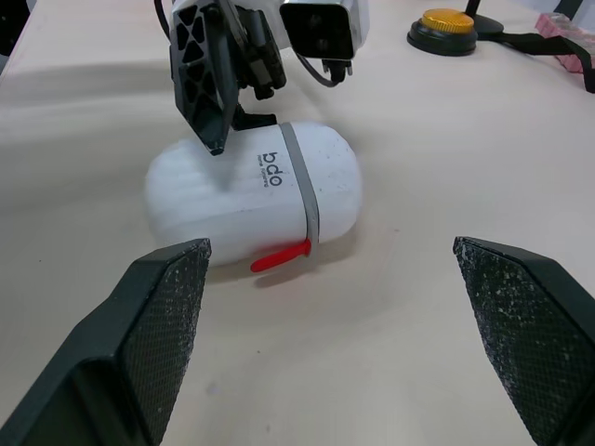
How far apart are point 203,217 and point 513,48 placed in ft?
1.623

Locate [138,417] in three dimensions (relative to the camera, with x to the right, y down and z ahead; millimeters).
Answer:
(-28, 34, 62)

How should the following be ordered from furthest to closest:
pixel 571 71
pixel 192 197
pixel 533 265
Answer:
pixel 571 71 > pixel 192 197 > pixel 533 265

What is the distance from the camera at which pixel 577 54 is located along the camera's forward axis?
1.249 feet

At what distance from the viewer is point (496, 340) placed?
8.2 cm

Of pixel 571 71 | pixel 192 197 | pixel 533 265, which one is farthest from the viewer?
pixel 571 71

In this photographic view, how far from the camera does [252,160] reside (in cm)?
17.7

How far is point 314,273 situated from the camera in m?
0.194

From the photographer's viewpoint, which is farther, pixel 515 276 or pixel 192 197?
pixel 192 197

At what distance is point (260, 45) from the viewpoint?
0.186 m

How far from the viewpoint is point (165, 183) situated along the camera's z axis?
0.552 ft

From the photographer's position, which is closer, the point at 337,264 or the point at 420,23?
the point at 337,264

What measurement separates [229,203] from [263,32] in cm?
9.0

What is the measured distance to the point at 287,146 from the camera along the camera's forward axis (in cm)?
18.4

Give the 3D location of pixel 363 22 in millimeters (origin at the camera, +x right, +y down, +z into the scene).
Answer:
(36, -112, 203)

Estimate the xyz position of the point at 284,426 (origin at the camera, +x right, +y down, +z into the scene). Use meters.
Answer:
(-0.006, 0.078, 0.138)

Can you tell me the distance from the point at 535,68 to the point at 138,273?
0.508 m

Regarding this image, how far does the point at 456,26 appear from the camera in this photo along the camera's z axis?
0.423 meters

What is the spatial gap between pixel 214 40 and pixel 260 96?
0.224 ft

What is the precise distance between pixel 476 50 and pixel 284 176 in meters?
0.408

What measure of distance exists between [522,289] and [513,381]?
2.1cm

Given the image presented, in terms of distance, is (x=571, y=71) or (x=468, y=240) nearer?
(x=468, y=240)

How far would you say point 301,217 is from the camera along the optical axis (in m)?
0.177
